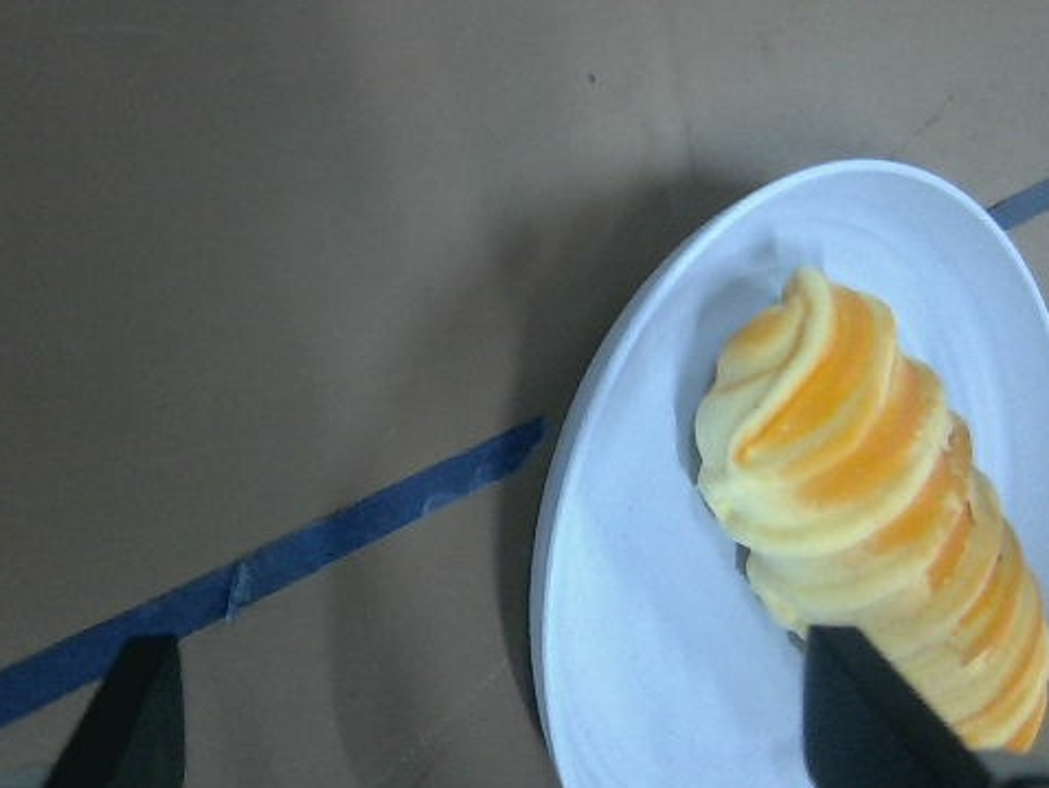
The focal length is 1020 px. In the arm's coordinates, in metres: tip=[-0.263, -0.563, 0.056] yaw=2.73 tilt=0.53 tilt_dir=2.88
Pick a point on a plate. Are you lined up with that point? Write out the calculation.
Plate: pixel (644, 637)
Spot straight below the gripper: (324, 559)
Offset right in the picture ≈ 0.086 m
Offset up in the picture ≈ -0.034 m
Picture right, in the arm's axes = (cos(yaw), sin(yaw)) = (cos(2.73), sin(2.73)) = (-0.916, 0.400)
Picture up, in the arm's axes = (-sin(yaw), cos(yaw)) = (-0.400, -0.916)
Move = offset right × picture right + offset up × picture up = 0.086 × (-0.916, 0.400) + (-0.034) × (-0.400, -0.916) = (-0.065, 0.066) m
Goal = tip + move = (-0.263, -0.563) + (-0.065, 0.066) = (-0.328, -0.497) m
Distance to move = √((-0.065)² + 0.066²) = 0.093 m
Lined up (within 0.02 m)? 0.093 ≥ 0.02, so no
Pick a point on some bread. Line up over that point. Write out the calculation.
Bread: pixel (861, 503)
Spot straight below the gripper: (324, 559)
Offset right in the picture ≈ 0.111 m
Offset up in the picture ≈ 0.005 m
Picture right, in the arm's axes = (cos(yaw), sin(yaw)) = (cos(2.73), sin(2.73)) = (-0.916, 0.400)
Picture up, in the arm's axes = (-sin(yaw), cos(yaw)) = (-0.400, -0.916)
Move = offset right × picture right + offset up × picture up = 0.111 × (-0.916, 0.400) + 0.005 × (-0.400, -0.916) = (-0.104, 0.040) m
Goal = tip + move = (-0.263, -0.563) + (-0.104, 0.040) = (-0.367, -0.523) m
Distance to move = √((-0.104)² + 0.040²) = 0.111 m
Already lined up (within 0.02 m)? 0.111 ≥ 0.02, so no
